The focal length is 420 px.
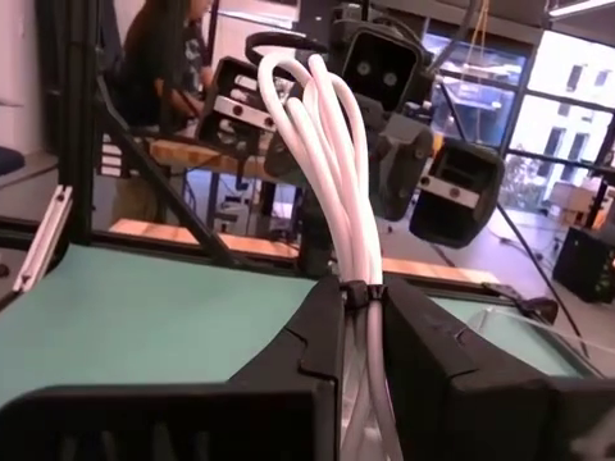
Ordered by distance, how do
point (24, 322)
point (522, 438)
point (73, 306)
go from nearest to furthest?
point (522, 438), point (24, 322), point (73, 306)

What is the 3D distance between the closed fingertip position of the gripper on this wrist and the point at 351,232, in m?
0.020

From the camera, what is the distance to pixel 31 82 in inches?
131.51

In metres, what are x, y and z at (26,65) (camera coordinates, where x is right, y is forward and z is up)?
(-2.144, 3.275, 1.259)

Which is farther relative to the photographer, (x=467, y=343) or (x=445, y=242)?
(x=445, y=242)

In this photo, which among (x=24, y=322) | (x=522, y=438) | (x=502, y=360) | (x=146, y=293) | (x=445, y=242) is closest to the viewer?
(x=522, y=438)

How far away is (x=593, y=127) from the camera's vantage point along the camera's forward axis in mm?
4374

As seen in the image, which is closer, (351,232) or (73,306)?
(351,232)

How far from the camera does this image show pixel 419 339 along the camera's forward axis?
7.2cm

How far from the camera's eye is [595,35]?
13.660 feet

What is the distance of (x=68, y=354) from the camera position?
1.397 ft

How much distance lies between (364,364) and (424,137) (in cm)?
14.8

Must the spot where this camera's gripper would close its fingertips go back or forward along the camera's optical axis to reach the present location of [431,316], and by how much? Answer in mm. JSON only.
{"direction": "back", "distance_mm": 30}

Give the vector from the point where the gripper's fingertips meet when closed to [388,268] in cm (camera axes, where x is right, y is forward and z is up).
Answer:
(13.3, 65.2, -5.1)

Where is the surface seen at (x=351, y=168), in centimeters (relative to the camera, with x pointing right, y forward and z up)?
(1.3, 11.8, 1.8)

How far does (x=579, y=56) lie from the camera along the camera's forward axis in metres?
4.237

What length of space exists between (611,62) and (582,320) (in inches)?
128.03

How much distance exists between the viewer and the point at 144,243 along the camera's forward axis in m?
0.682

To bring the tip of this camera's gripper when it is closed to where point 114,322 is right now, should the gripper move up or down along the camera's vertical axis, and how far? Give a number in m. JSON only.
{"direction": "down", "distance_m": 0.086}

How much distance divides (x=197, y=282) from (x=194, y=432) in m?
0.590

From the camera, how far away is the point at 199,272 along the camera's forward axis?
24.97 inches

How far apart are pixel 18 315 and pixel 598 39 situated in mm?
5431

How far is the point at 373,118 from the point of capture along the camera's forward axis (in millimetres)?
236

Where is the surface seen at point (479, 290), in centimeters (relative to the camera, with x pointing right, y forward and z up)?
(30.8, 72.9, -10.6)

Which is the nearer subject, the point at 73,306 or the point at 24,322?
the point at 24,322

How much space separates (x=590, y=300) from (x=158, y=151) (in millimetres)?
3043

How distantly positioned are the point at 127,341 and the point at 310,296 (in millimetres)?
428
